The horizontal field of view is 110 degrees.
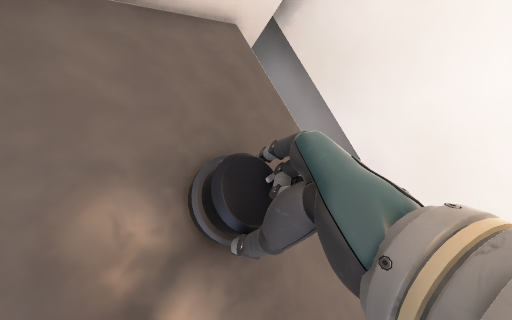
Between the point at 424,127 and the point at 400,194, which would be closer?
the point at 400,194

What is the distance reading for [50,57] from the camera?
0.169m

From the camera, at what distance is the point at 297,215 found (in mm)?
95

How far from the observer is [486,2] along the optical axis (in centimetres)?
25.7

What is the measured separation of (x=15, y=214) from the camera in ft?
0.409

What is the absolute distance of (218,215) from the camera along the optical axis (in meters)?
0.159

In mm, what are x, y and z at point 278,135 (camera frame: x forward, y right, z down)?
(317, 40, -43)

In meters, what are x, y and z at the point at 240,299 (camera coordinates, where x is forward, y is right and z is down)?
(0.186, -0.016, 0.145)

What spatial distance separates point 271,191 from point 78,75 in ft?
0.724

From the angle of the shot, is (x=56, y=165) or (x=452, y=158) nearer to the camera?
(x=56, y=165)

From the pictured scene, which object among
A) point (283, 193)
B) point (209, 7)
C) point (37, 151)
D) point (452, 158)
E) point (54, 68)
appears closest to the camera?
point (283, 193)

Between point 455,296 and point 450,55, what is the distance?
427 mm

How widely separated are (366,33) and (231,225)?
17.18 inches

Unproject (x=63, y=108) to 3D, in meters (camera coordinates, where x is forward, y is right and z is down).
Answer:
(0.161, -0.172, -0.046)

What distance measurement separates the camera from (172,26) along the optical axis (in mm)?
269

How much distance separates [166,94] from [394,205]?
246 mm

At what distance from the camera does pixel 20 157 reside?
0.445 feet

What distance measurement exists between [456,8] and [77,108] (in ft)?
1.704

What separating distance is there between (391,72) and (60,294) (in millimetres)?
530

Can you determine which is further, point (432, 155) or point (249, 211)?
point (432, 155)

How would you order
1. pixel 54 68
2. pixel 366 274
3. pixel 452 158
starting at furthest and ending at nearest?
pixel 452 158, pixel 54 68, pixel 366 274

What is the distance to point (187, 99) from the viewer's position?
0.238 m

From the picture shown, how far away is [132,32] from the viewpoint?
22.7 cm
